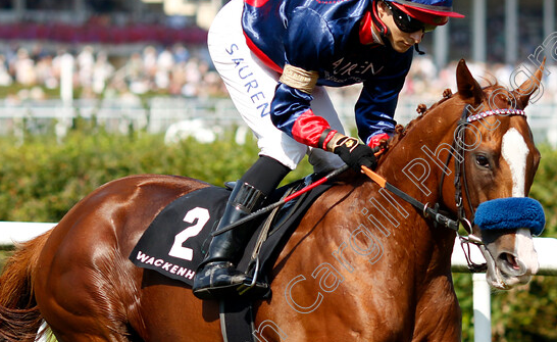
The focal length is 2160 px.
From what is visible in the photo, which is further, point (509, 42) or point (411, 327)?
point (509, 42)

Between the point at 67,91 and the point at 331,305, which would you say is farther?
the point at 67,91

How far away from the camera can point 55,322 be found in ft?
24.4

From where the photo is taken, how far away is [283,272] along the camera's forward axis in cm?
626

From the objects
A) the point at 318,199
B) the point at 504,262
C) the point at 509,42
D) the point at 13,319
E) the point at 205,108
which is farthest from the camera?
the point at 509,42

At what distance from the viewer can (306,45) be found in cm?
612

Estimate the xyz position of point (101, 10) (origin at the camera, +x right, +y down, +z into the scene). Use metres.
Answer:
(-5.54, -5.01, 67.74)

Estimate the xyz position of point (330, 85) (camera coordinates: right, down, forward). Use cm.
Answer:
(16, -27, 679)

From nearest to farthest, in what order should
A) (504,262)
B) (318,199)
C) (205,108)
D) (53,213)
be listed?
1. (504,262)
2. (318,199)
3. (53,213)
4. (205,108)

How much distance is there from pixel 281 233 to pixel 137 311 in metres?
0.90

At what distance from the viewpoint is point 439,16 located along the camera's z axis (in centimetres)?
595

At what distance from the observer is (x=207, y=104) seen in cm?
3109

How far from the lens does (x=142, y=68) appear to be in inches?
1805

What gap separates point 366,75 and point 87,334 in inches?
54.1

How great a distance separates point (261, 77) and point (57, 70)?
117ft

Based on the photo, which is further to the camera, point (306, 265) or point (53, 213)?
point (53, 213)

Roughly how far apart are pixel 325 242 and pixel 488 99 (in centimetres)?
74

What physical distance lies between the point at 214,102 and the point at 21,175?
17312 millimetres

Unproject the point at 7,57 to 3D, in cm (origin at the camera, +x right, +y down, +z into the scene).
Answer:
(-578, -242, 4621)

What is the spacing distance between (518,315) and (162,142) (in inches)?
122

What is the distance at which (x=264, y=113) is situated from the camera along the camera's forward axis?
6894 millimetres

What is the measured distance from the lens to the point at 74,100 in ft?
107

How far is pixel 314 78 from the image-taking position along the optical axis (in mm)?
6221
